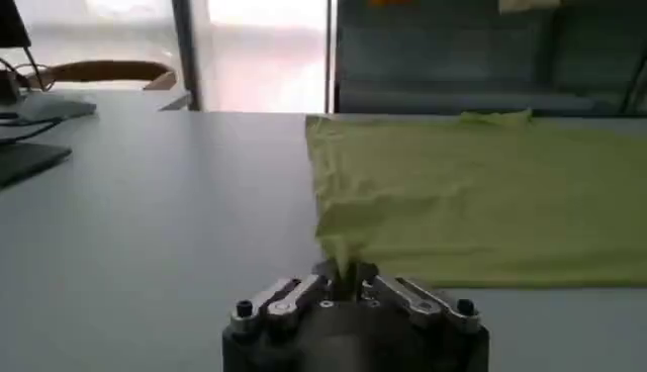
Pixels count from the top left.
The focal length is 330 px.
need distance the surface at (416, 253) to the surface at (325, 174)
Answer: 0.153 meters
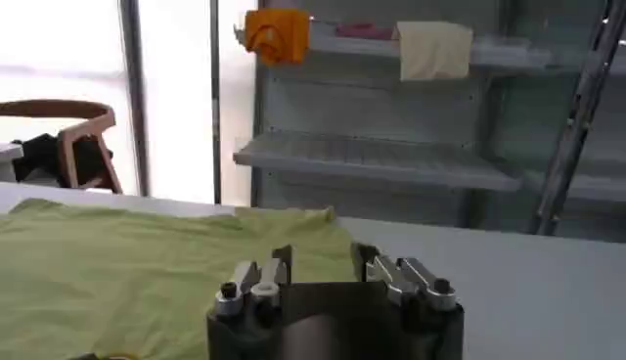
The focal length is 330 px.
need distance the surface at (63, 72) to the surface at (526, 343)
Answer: 2.173 meters
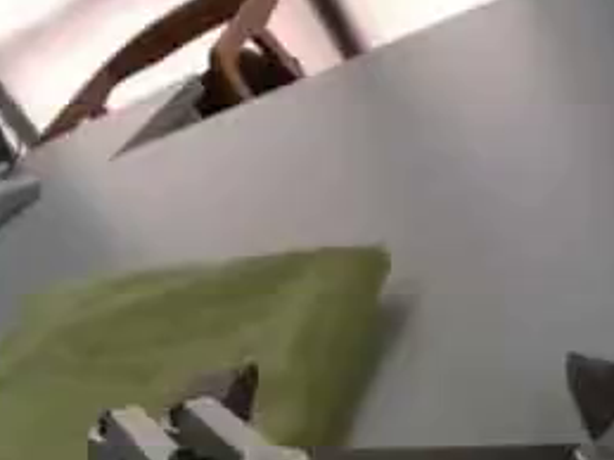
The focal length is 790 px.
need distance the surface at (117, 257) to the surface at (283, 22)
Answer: 1.575 meters
